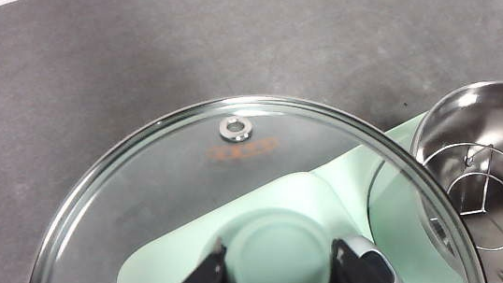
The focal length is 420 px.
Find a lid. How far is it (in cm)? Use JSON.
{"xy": [334, 180], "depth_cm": 34.5}
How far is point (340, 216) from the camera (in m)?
0.306
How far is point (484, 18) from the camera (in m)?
0.513
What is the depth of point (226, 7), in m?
0.471
